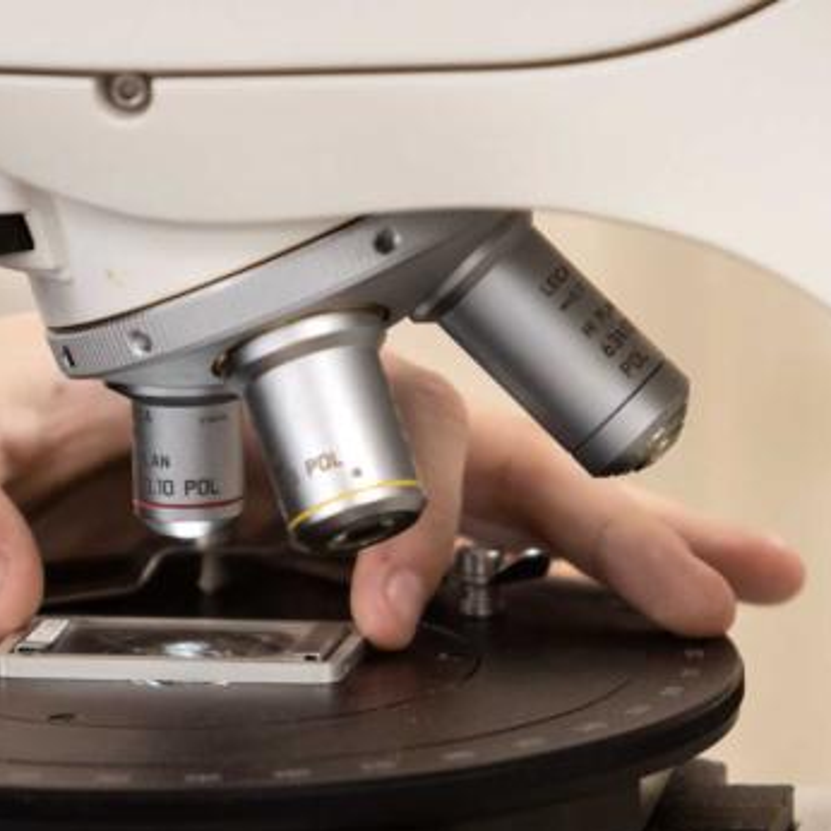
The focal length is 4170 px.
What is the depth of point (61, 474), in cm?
84.5
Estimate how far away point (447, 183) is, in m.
0.634
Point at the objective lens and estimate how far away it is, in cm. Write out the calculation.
Location: (563, 351)
Opposite edges: (464, 260), (666, 450)
Apparent size = √((666 − 464)² + (450 − 260)²) = 277 px
Physical size ≈ 4.4 cm
Depth = focal length × physical size / apparent size = 4170 × 4.4 / 277 = 66.2 cm
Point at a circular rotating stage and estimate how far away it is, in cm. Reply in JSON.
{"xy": [200, 757], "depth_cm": 63.8}
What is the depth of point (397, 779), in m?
0.623
